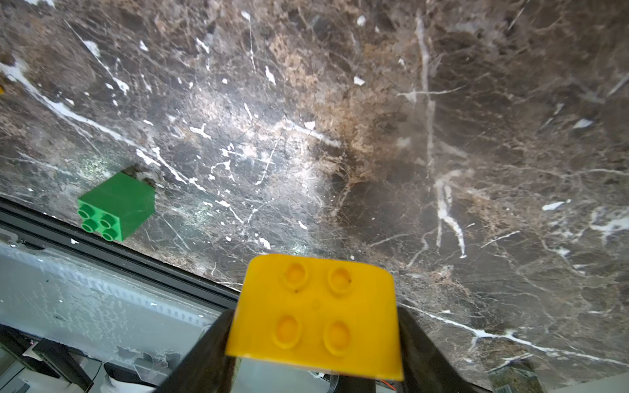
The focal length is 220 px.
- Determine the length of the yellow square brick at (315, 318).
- 5.7cm.
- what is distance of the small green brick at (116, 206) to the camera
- 17.4cm.
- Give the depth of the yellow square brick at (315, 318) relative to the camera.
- 7.2cm.
